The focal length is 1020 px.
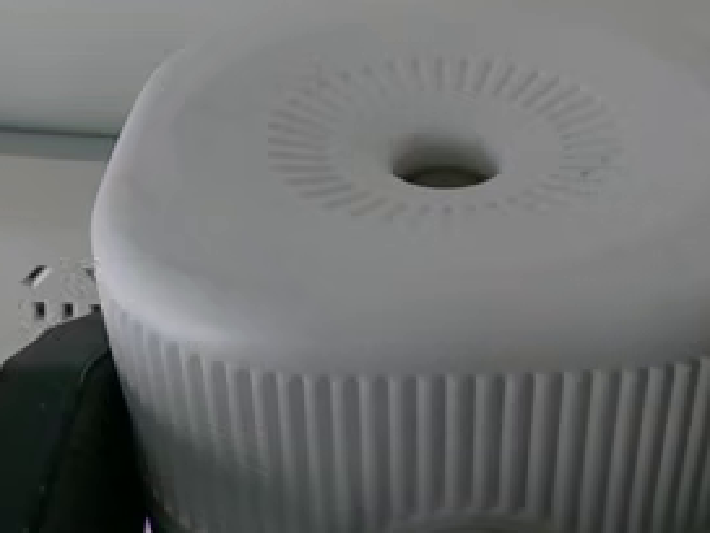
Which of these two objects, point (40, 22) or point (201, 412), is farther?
point (40, 22)

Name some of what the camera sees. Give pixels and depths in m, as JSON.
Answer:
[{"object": "heater", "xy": [456, 269], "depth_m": 0.068}]

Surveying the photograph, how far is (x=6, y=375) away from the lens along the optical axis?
0.259 feet

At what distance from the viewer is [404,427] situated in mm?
67

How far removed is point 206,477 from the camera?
0.248 ft

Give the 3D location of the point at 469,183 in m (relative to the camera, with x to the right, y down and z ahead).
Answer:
(0.010, -0.007, 0.087)

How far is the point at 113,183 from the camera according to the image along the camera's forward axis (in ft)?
0.26

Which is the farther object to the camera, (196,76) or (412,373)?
(196,76)

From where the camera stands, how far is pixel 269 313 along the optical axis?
0.220 ft

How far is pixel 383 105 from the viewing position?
8.8 centimetres

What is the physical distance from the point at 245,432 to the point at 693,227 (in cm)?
3.4

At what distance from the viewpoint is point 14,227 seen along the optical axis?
20.9cm

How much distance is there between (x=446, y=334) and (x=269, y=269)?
0.043 ft

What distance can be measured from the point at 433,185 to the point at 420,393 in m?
0.03

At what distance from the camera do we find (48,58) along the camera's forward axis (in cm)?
20.3

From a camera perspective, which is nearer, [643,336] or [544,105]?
[643,336]

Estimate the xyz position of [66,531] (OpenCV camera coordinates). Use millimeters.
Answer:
(-20, 18, 70)
